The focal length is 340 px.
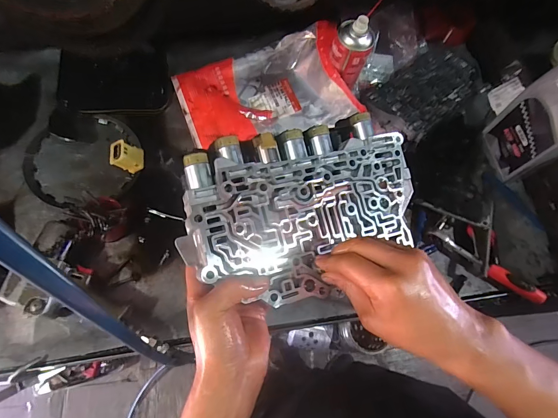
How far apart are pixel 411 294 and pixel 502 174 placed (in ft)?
1.702

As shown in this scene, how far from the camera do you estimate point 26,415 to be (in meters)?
1.169

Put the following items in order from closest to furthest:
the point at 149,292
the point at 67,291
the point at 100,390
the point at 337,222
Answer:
the point at 67,291
the point at 337,222
the point at 149,292
the point at 100,390

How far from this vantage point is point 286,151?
0.379 meters

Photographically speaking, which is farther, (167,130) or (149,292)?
(167,130)

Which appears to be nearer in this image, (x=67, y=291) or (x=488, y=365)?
(x=67, y=291)

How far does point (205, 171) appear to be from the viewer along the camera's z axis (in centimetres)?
34.2

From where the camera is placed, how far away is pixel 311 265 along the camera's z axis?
34.7 cm

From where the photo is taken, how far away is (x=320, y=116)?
673 millimetres

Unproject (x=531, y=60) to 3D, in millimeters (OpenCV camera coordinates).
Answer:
(493, -290, 672)

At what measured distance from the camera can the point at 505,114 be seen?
0.627 metres

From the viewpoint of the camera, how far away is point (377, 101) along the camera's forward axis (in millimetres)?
684

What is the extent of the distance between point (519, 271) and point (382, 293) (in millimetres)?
473

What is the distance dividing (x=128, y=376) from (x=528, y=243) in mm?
1262

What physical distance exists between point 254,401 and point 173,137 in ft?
1.673

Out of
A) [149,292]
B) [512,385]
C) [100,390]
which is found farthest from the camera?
[100,390]

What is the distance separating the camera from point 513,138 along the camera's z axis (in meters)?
0.609

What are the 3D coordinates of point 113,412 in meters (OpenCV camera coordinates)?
(-0.582, 0.718, 1.210)

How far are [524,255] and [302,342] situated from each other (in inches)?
30.27

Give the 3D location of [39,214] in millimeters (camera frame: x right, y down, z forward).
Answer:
(-411, 10, 590)

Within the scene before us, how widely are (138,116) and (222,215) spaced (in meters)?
0.465

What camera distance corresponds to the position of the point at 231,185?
33.0 centimetres

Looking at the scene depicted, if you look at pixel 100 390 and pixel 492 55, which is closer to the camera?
pixel 492 55
